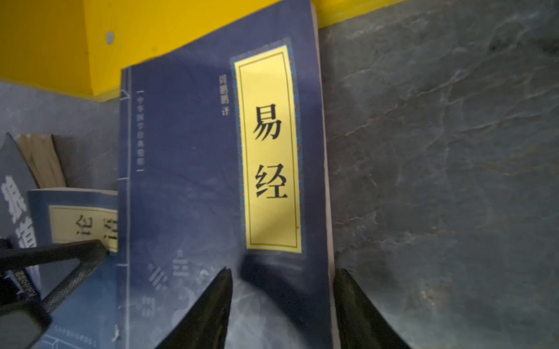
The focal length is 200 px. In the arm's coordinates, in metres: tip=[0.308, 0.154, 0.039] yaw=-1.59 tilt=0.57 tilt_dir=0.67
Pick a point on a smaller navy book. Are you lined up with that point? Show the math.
Smaller navy book: pixel (74, 215)
Going straight down, the gripper lands at: (280, 279)
Gap right in the image ≈ -0.169 m
Gap up in the image ≈ 0.016 m
Image right, in the arm's axes = (cos(yaw), sin(yaw)) = (cos(-1.59), sin(-1.59)) = (-0.019, -1.000)
Image up, in the arm's axes = (-sin(yaw), cos(yaw)) = (1.000, -0.019)
Move = gap right * image right + gap up * image up = -0.169 * (-0.019, -1.000) + 0.016 * (1.000, -0.019) = (0.019, 0.169) m
New position = tip + move = (0.308, 0.154) + (0.019, 0.169) = (0.327, 0.323) m
Distance to move = sqrt(0.019^2 + 0.169^2) = 0.170 m
Lined up (within 0.02 m)? 0.170 >= 0.02, so no
